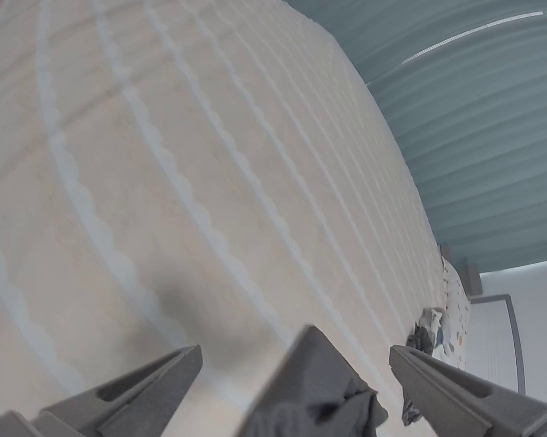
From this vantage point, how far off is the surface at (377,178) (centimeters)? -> The camera is 51.4 cm from the surface at (377,178).
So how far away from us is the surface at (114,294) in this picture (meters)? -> Close to 0.113 m.
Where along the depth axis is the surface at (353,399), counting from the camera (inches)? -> 7.6 in or so.
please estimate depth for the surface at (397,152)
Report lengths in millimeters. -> About 891 mm from the camera.
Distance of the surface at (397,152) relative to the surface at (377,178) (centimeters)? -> They're about 54.6 cm apart.
